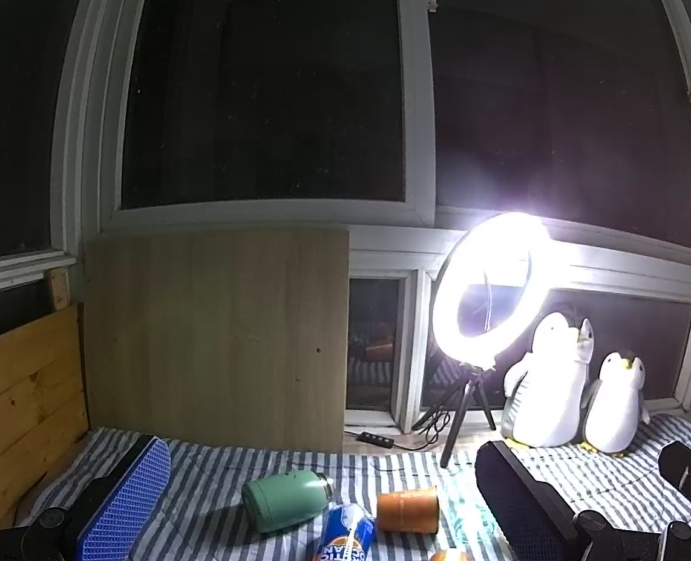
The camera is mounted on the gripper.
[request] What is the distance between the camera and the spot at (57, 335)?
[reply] 57.1 centimeters
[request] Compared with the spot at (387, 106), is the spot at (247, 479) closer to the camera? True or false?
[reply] true
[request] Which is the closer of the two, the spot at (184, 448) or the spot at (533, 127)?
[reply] the spot at (184, 448)
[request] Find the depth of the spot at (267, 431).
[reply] 63.7 centimeters
